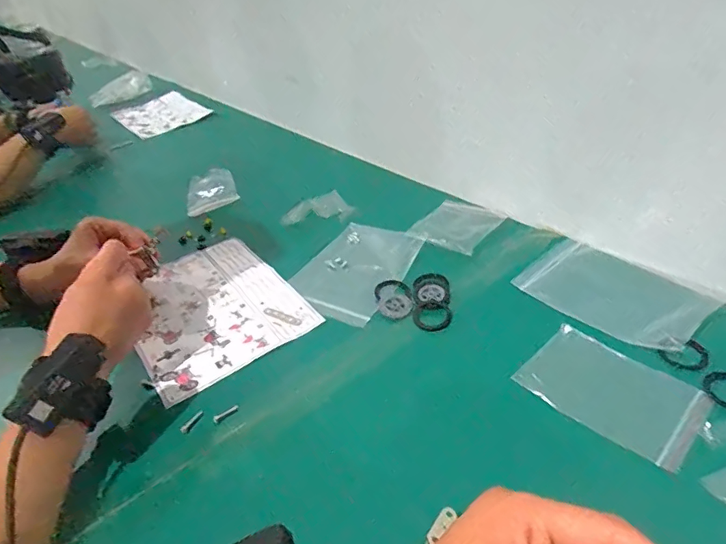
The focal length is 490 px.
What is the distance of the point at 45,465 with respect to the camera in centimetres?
34.4

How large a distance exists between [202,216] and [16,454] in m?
0.441

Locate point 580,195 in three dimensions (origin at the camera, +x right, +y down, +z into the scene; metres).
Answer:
(0.257, -0.091, 0.583)

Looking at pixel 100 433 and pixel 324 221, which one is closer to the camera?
pixel 100 433

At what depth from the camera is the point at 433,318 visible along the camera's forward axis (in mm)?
499

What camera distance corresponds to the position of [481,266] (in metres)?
0.549

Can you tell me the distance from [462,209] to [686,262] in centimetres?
25.4

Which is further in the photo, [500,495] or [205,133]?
[205,133]

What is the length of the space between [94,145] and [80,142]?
0.030m

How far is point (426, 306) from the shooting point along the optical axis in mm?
509

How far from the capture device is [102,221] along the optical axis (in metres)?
0.534

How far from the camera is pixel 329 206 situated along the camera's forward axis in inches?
28.19

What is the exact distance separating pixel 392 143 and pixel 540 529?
3.197 ft

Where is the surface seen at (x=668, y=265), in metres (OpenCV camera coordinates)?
(0.319, -0.007, 0.517)

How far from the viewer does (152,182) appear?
1111 millimetres

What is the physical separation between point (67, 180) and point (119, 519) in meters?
0.834

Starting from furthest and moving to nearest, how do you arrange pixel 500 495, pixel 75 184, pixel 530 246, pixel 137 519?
pixel 75 184 → pixel 530 246 → pixel 137 519 → pixel 500 495

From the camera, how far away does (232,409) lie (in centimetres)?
42.8

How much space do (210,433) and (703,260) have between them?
19.47 inches

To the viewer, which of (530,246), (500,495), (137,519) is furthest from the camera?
(530,246)

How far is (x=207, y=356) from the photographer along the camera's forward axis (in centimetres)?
48.3

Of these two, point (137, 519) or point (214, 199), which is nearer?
point (137, 519)

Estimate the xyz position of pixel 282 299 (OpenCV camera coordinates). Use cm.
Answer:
(-8.7, 3.0, 53.4)
